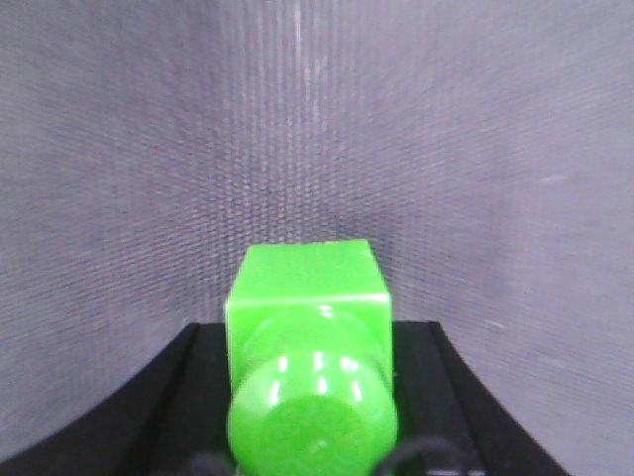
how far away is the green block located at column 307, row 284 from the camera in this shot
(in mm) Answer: Approximately 95 mm
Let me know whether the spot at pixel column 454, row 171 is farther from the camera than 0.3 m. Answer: No
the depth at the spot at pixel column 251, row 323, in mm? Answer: Approximately 87 mm
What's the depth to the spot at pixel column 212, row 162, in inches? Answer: Approximately 5.9 in
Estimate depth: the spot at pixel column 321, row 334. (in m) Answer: Approximately 0.082 m
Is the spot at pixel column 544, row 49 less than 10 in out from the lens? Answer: Yes
